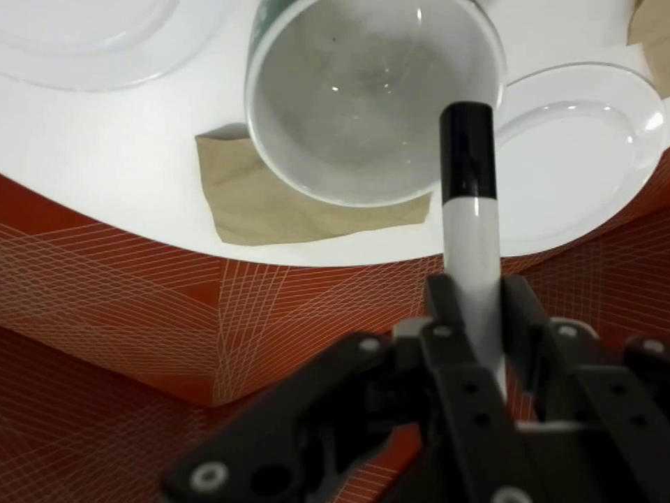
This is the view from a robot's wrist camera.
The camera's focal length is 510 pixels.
(1) So how far away from us is the point at (501, 209) in this picture? Reply in plain English.
Solution: Depth: 42.0 centimetres.
(2) I'd like to know the distance between the point at (71, 265) and the point at (427, 57). Reply in plain English.
Solution: About 67.6 centimetres apart.
(3) What depth does the camera see the point at (374, 102) at? Reply in plain English.
Solution: It's roughly 31.6 centimetres from the lens.
